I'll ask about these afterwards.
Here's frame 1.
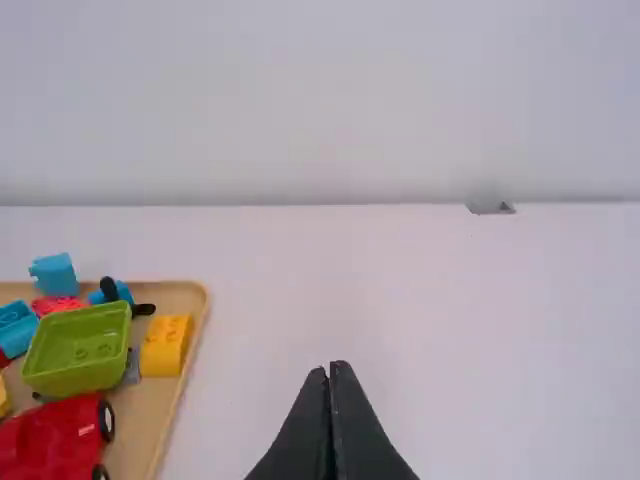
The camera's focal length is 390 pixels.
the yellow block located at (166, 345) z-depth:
31.5 centimeters
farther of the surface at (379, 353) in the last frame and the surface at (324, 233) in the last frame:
the surface at (324, 233) in the last frame
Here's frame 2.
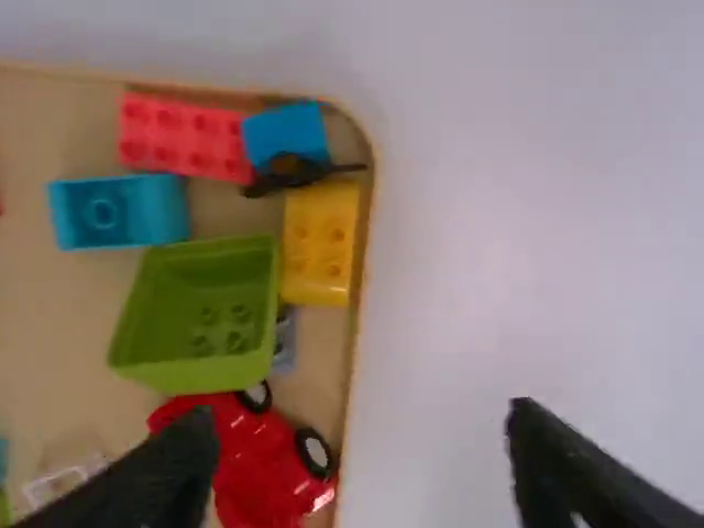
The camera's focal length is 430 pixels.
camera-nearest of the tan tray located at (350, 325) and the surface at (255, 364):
the surface at (255, 364)
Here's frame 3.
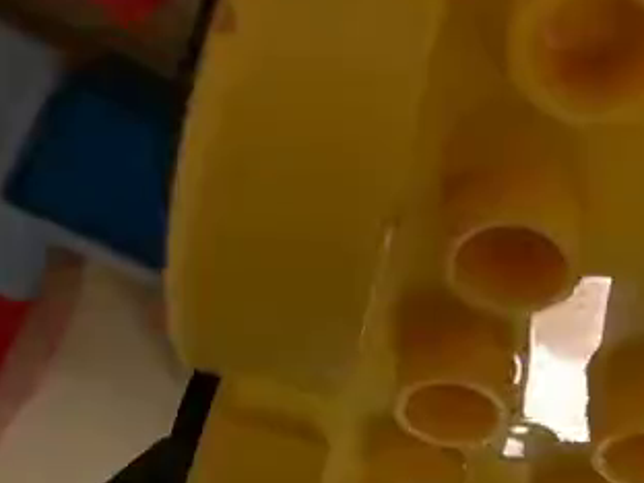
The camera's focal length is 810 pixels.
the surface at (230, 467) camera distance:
6.9 centimeters
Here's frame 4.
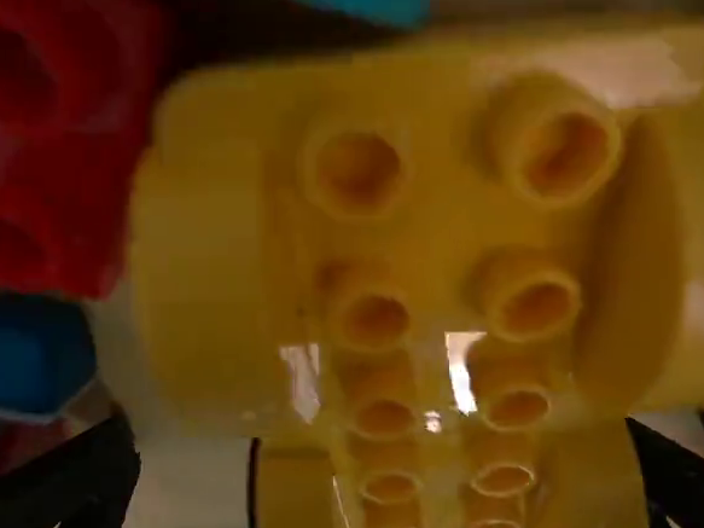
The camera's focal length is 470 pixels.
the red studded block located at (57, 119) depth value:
4.2 centimeters
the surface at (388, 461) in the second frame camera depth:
23.9 centimeters
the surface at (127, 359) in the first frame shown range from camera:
30.7 centimeters
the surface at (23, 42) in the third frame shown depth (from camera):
6.8 centimeters
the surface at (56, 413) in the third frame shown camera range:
12.3 centimeters
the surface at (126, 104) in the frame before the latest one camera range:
7.0 centimeters
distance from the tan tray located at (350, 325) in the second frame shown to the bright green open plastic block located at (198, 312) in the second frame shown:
7.3 centimeters
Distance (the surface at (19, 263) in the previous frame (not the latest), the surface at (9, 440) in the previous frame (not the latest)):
6.3 centimeters
